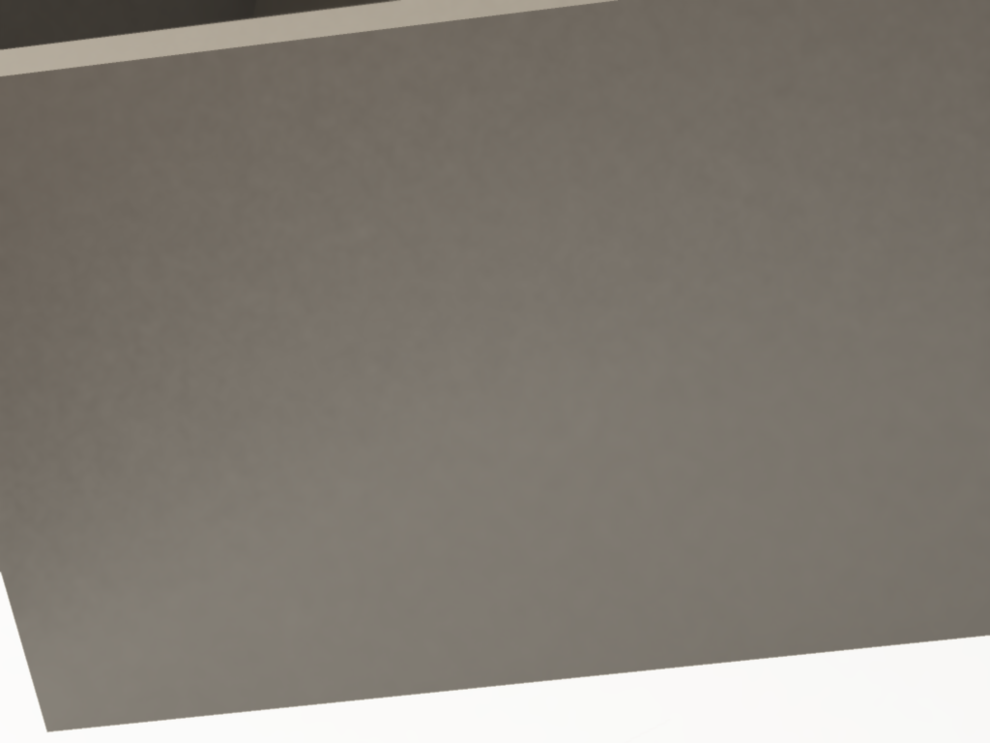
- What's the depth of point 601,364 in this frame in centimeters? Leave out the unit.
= 40.4
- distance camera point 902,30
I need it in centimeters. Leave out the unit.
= 37.4
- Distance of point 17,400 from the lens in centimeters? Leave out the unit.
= 40.8
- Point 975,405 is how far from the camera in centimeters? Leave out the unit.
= 40.7
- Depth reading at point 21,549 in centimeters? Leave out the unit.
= 42.3
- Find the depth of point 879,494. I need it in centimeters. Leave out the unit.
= 41.6
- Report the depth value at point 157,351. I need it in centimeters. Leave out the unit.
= 40.3
